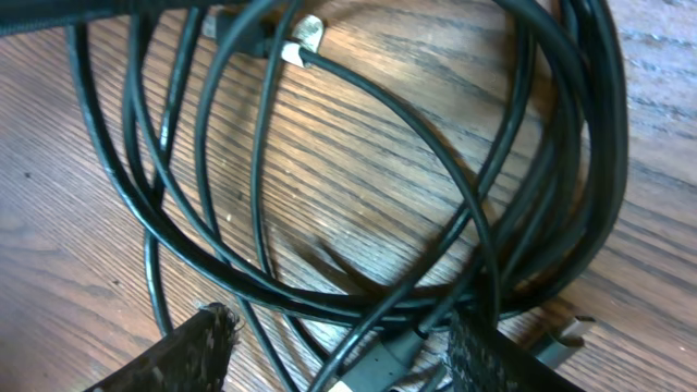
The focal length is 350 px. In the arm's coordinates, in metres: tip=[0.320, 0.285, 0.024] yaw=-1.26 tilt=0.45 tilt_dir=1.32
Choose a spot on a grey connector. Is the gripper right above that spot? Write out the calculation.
Grey connector: pixel (560, 343)
Where the gripper would land: (380, 277)
Error right in the picture ≈ 0.053 m
Error up in the picture ≈ -0.004 m
Picture right, in the arm's axes = (cos(yaw), sin(yaw)) = (cos(-1.26), sin(-1.26)) = (0.306, -0.952)
Picture up, in the arm's axes = (-sin(yaw), cos(yaw)) = (0.952, 0.306)
Move = error right * picture right + error up * picture up = 0.053 * (0.306, -0.952) + (-0.004) * (0.952, 0.306) = (0.012, -0.052) m
Goal = tip + move = (0.320, 0.285) + (0.012, -0.052) = (0.332, 0.233) m
Length of the move = sqrt(0.012^2 + (-0.052)^2) = 0.053 m
Lined up (within 0.02 m)? 0.053 >= 0.02, so no
